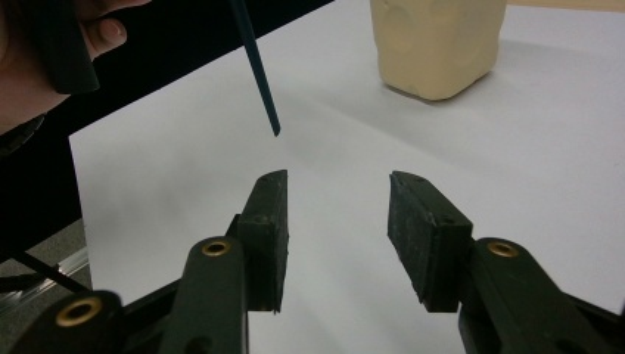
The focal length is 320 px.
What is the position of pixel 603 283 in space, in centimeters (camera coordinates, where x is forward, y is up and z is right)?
(14.2, -4.8, 13.0)

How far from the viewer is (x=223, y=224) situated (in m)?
0.227

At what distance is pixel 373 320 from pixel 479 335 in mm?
97

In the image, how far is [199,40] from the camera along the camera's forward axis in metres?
0.882

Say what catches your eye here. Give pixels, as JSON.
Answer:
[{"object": "brush handle", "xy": [258, 70]}]

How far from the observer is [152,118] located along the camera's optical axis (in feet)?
1.258

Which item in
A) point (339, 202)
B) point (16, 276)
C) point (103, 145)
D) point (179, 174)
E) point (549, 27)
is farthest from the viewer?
point (16, 276)

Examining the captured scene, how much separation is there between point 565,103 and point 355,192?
165 millimetres

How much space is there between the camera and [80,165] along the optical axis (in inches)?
13.64

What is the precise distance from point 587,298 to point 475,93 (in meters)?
0.174

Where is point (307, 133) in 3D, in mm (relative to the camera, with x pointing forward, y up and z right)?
(282, 38, -4)

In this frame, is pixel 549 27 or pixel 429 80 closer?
pixel 429 80

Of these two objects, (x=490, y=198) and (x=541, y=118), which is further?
(x=541, y=118)

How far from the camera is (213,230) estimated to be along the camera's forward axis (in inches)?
8.89

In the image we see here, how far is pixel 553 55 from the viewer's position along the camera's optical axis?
27.3cm

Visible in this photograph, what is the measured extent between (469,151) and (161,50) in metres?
0.886

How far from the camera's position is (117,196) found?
0.286 m

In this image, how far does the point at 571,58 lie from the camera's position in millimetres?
265
